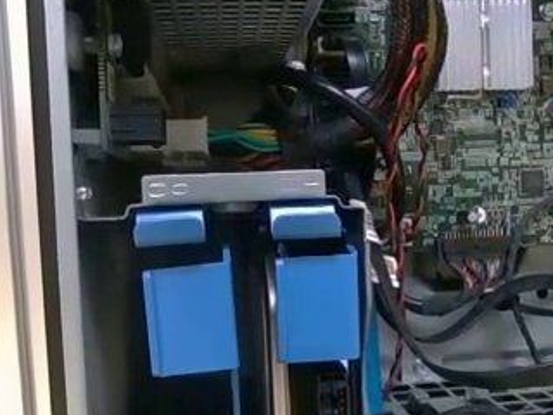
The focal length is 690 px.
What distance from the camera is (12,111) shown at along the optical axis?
30.5 cm

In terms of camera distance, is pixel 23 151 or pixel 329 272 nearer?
pixel 329 272

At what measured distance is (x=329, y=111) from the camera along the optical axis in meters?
0.253

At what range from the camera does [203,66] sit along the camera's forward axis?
0.283 m

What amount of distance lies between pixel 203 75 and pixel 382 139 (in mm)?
96

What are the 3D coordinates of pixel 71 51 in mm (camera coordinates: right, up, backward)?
(-45, 35, -154)

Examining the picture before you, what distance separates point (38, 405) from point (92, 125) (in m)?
0.181

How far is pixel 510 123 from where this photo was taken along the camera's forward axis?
31.5 centimetres

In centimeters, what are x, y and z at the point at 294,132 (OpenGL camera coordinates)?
(0.7, 2.7, -25.3)

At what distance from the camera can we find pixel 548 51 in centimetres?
31.7

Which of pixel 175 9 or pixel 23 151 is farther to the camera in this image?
pixel 23 151

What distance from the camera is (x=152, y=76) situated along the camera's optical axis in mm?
208

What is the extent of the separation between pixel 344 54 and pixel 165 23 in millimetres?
93

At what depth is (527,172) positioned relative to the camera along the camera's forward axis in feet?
1.033

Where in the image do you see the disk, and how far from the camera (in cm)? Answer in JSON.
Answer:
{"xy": [317, 305], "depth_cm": 16.5}

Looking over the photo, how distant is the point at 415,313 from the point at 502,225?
57mm

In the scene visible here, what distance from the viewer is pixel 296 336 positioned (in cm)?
16.5

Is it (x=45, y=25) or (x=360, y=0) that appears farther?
(x=360, y=0)
